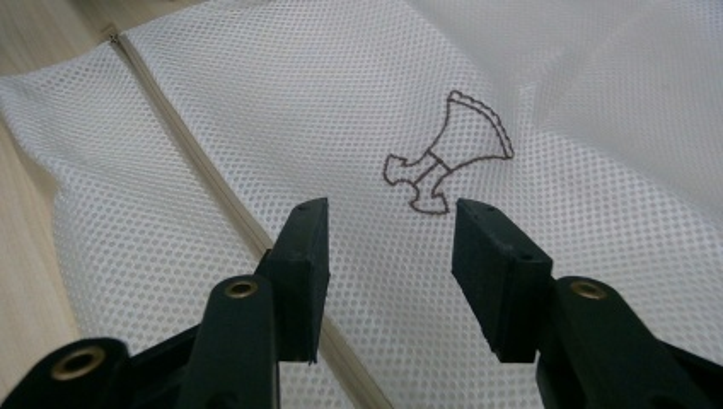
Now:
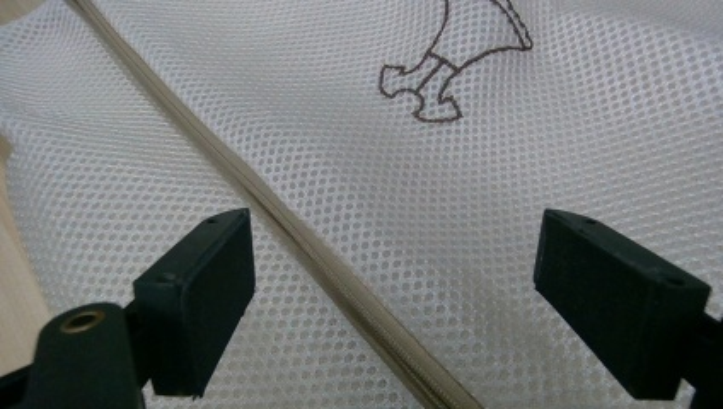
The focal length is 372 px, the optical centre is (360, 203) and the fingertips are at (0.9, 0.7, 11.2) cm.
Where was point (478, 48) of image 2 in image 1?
[469, 155]
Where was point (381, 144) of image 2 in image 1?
[379, 228]
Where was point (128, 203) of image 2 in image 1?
[162, 256]
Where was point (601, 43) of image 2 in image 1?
[567, 163]
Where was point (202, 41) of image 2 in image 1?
[235, 109]
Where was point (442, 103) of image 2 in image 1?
[434, 197]
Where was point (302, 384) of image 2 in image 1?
out of view
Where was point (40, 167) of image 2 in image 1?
[87, 215]
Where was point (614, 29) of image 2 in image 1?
[578, 154]
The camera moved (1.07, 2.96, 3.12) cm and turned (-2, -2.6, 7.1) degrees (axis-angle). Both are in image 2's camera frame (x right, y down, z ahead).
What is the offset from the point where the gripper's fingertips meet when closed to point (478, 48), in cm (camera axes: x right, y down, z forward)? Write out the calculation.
In image 1: (469, 155)
Lens distortion: small
With the camera's turn undone = (469, 155) rotated by (2, 2.6, -7.1) degrees = (480, 127)
Parallax in y = 127 − 48 = 79 px
Pixels from centre = 127 − 203 = -76 px
Depth = (focal length × move down − pixels from centre × move ahead) / parallax = (372 × 2.96 − (-76) × 3.12) / 79 = (1101.12 − (-237.12)) / 79 = 1338.24 / 79 = 16.9 cm
Right of the camera = (x − centre x) × depth / focal length = (478 − 360) × 16.9 / 372 = 5.4 cm
Down from the camera = (y − centre y) × depth / focal length = (48 − 203) × 16.9 / 372 = -7.0 cm
From the fingertips = (right, down, depth) − fingertips = (5.4, -7.0, 16.9) − (0.9, 0.7, 11.2) = (4.5, -7.7, 5.7) cm
Between the fingers? no
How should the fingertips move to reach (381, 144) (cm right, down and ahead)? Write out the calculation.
In image 1: (379, 228)
Lens distortion: small
With the camera's turn undone = (379, 228) rotated by (2, 2.6, -7.1) degrees = (398, 211)
Parallax in y = 211 − 144 = 67 px
Pixels from centre = 211 − 203 = 8 px
Depth = (focal length × move down − pixels from centre × move ahead) / parallax = (372 × 2.96 − 8 × 3.12) / 67 = (1101.12 − 24.96) / 67 = 1076.16 / 67 = 16.1 cm
Right of the camera = (x − centre x) × depth / focal length = (381 − 360) × 16.1 / 372 = 0.9 cm
Down from the camera = (y − centre y) × depth / focal length = (144 − 203) × 16.1 / 372 = -2.6 cm
From the fingertips = (right, down, depth) − fingertips = (0.9, -2.6, 16.1) − (0.9, 0.7, 11.2) = (0.0, -3.3, 4.9) cm
Between the fingers? no
